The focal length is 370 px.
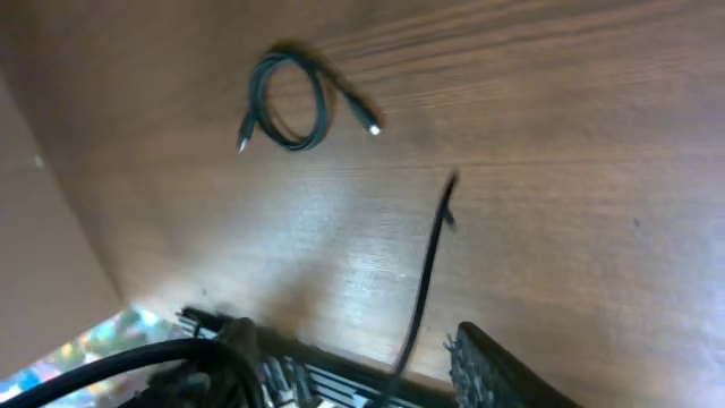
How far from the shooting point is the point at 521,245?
26.5 centimetres

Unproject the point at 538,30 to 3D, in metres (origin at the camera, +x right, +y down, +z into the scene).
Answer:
(0.102, -0.098, 0.206)

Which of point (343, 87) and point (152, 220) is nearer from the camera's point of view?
point (343, 87)

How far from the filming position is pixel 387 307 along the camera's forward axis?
37.4cm

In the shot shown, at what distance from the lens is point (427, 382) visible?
387 millimetres

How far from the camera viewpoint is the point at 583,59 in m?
0.20

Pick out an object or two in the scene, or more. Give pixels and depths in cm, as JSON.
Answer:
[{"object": "coil", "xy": [289, 103], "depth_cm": 33.6}]

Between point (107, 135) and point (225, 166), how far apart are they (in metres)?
0.30

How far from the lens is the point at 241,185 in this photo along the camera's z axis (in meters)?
0.43

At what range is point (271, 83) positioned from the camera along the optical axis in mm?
337

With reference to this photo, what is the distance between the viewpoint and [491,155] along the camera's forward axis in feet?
0.82

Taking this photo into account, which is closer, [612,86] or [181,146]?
[612,86]

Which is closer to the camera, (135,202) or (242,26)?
(242,26)

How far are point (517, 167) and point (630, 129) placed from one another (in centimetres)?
6.4

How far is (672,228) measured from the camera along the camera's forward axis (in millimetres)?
209

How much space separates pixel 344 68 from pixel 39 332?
36.98 inches

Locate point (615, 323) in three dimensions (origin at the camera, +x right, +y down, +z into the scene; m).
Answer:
(0.176, 0.082, 0.250)

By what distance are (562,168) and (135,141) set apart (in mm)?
553
